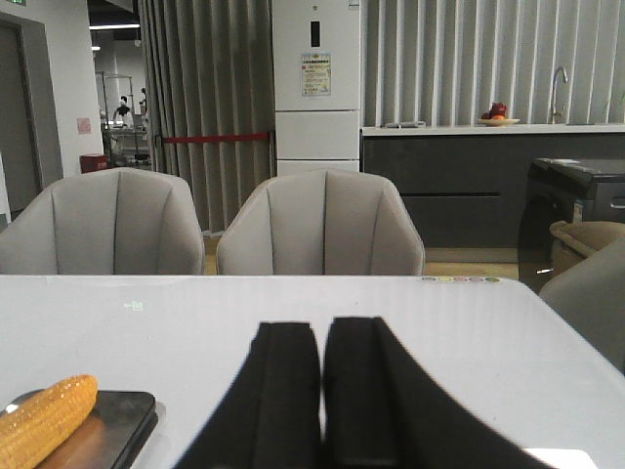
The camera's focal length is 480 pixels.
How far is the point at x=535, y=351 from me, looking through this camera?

Somewhere near 60.6 centimeters.

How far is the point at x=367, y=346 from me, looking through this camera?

Somewhere near 10.5 centimeters.

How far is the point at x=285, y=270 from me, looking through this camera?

Somewhere near 116.8 centimeters.

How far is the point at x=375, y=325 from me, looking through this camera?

Somewhere near 11.5 centimeters.

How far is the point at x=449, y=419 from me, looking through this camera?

Somewhere near 7.6 centimeters.

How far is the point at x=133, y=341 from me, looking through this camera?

Somewhere near 65.1 centimeters.

